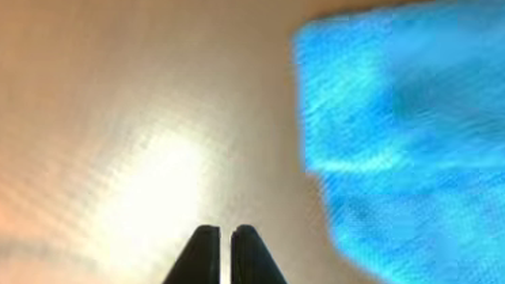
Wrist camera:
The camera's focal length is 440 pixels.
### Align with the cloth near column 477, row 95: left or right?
right

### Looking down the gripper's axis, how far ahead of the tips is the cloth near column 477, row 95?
8.3 cm

